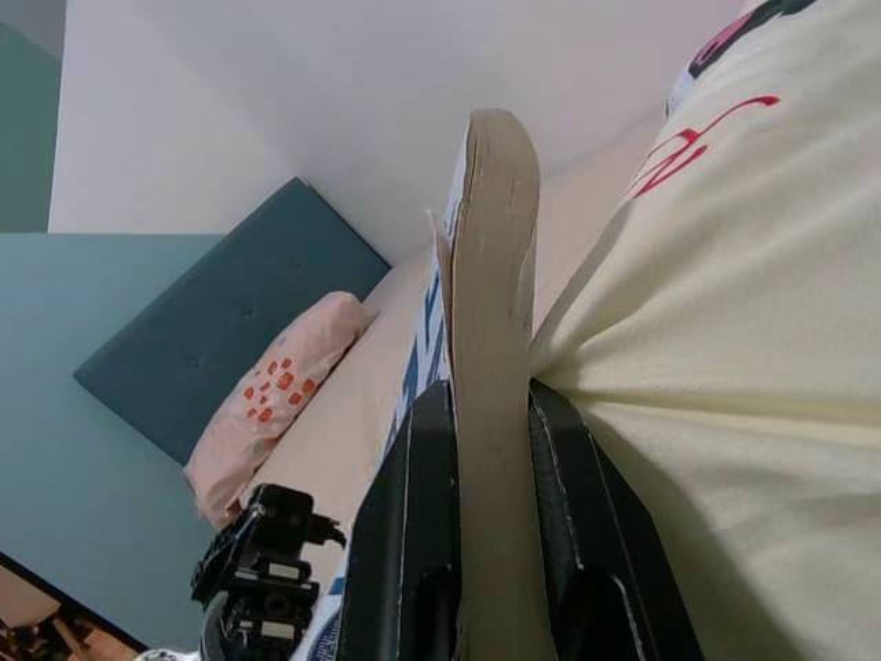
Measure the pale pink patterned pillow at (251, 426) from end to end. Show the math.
Real span ≈ 54.1 cm
Opposite edges: (197, 503), (347, 292)
Span in the image = sqrt((347 - 197)^2 + (503 - 292)^2) = 259 px
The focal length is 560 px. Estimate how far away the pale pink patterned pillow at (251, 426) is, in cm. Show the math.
Depth = focal length * real span / span in the image = 560 * 54.1 / 259 = 117.0 cm
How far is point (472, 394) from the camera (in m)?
0.090
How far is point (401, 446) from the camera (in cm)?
7.8
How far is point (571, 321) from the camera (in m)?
0.127
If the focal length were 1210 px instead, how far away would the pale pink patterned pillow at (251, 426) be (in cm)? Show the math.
Depth = focal length * real span / span in the image = 1210 * 54.1 / 259 = 252.7 cm
